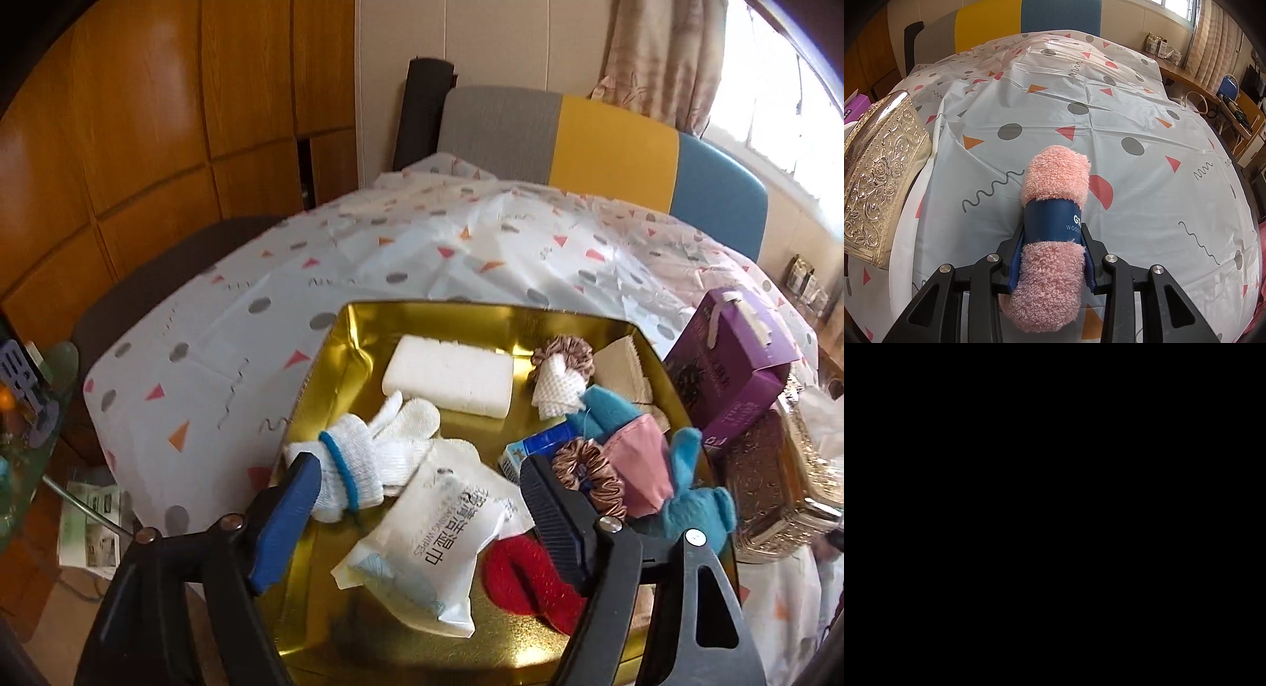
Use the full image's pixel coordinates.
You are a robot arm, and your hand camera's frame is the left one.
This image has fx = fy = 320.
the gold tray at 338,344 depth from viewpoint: 264mm
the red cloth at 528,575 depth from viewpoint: 146mm
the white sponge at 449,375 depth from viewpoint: 248mm
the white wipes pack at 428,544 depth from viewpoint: 145mm
